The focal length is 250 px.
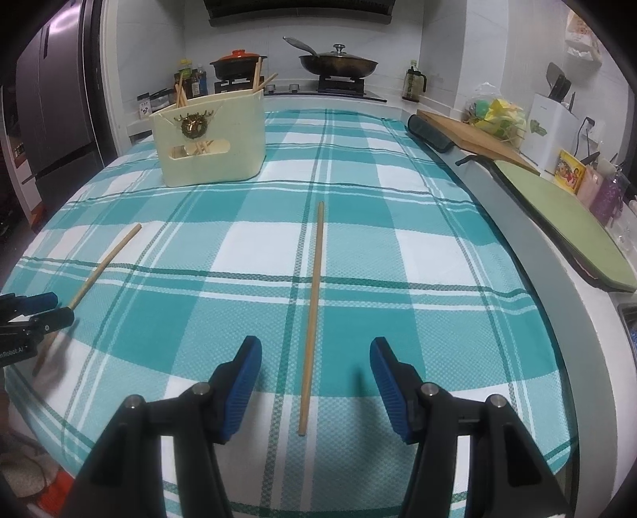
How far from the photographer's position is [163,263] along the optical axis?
21.1 cm

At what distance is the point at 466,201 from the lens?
313mm

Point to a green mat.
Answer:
(565,215)

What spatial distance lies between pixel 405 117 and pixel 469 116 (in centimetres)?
31.2

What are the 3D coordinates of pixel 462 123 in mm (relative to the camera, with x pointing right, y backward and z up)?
(413, -487, 423)

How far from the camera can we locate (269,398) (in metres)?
0.136

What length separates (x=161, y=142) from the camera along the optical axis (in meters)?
0.260

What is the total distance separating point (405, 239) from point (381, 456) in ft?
0.664

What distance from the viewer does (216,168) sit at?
0.995ft

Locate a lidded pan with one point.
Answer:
(339, 64)

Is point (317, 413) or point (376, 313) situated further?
point (376, 313)

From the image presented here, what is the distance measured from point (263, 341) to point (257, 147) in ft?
0.925

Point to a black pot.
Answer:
(237, 66)

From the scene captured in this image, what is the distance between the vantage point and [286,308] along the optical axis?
184mm

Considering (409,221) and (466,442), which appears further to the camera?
(409,221)

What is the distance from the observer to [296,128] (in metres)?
0.508

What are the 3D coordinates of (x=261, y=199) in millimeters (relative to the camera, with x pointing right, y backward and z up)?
(-65, -285, 93)

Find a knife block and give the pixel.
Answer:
[552, 124]

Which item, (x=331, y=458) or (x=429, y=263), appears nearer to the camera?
(x=331, y=458)

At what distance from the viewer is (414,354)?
0.519 feet

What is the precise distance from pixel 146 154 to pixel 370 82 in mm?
1122

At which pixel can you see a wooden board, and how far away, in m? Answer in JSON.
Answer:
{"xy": [474, 138], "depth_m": 0.353}
